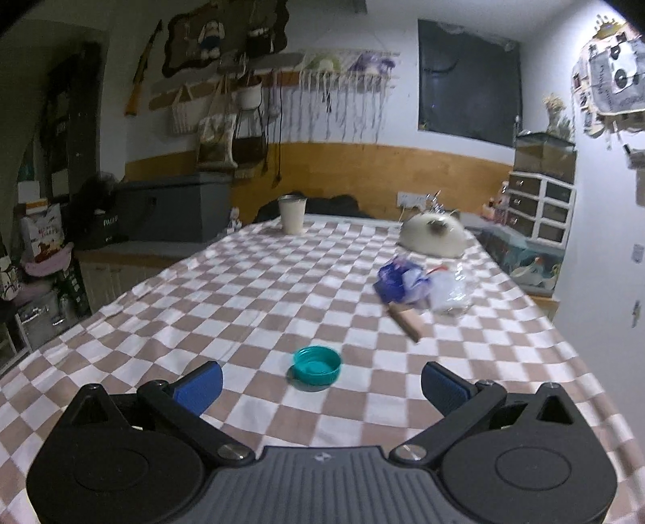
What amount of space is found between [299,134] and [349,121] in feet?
0.990

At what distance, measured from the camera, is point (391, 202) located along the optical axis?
162.6cm

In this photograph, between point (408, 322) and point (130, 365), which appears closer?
point (130, 365)

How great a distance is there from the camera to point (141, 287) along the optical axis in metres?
0.455

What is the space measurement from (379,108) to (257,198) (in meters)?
0.907

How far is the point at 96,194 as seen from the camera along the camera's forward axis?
59.60 inches

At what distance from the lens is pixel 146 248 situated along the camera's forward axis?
4.853ft

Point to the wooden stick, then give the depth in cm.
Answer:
(406,323), 38.9 cm

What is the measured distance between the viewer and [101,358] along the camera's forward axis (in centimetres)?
28.1

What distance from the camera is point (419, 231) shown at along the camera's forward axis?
0.705m

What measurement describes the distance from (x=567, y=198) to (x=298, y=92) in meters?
1.517

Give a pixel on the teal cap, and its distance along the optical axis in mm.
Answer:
(317, 368), 308 mm

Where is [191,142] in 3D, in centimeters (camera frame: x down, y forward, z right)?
(-100.9, 168.7, -86.9)

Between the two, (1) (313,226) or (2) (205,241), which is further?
(2) (205,241)

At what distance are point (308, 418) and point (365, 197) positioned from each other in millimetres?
1567

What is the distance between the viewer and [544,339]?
1.167 ft

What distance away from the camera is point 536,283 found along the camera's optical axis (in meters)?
1.115

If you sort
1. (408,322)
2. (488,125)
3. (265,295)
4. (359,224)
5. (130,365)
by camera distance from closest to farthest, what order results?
(130,365)
(408,322)
(265,295)
(359,224)
(488,125)

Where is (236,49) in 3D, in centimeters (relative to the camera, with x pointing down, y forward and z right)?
(-153.4, 136.0, -53.7)

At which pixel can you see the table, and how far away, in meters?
(226, 290), 0.483 meters
